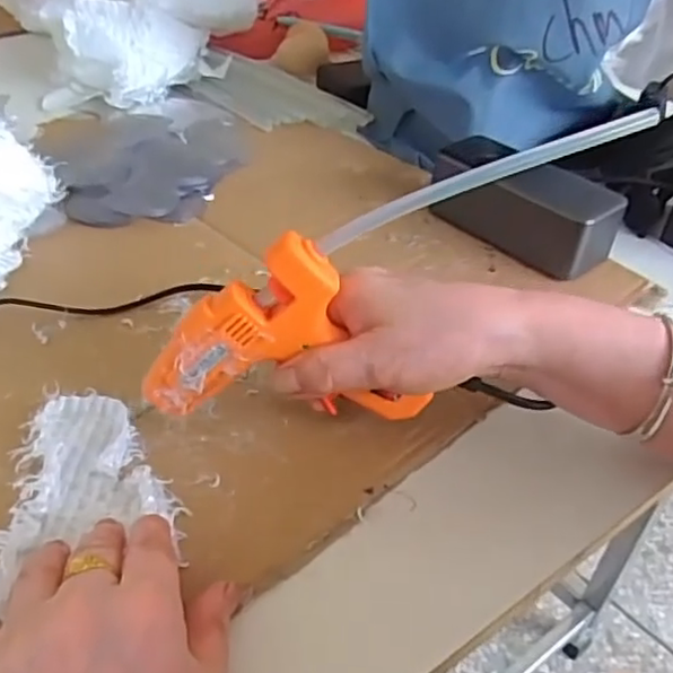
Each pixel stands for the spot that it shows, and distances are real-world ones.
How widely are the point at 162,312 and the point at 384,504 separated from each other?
0.634 ft

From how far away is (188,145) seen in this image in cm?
62.5

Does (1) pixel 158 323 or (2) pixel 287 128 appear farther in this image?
(2) pixel 287 128

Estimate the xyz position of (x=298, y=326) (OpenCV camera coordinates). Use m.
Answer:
(-0.019, -0.004, 0.340)

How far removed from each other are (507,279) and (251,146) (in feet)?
0.908

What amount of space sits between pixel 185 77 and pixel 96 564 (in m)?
0.599

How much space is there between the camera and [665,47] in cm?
85.5

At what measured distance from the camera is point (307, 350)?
1.137 ft

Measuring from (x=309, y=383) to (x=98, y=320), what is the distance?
0.577 ft

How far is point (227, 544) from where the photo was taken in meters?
0.330

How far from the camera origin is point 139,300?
1.512 ft

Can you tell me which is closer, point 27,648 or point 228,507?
point 27,648

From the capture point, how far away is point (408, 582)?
327 millimetres

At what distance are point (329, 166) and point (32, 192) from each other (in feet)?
0.820

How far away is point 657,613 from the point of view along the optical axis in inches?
48.30

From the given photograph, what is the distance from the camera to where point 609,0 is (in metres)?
0.526

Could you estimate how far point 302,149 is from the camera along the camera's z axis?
661 millimetres

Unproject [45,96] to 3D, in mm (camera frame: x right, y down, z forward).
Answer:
(-304, -248, 737)

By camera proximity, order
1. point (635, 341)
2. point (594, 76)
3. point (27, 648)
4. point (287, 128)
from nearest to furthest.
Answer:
point (27, 648), point (635, 341), point (594, 76), point (287, 128)

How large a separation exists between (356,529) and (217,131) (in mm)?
444

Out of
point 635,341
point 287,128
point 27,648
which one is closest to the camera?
point 27,648

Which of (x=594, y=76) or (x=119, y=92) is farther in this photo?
(x=119, y=92)

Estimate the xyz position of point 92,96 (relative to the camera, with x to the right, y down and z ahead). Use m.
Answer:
(-0.250, -0.242, 0.722)
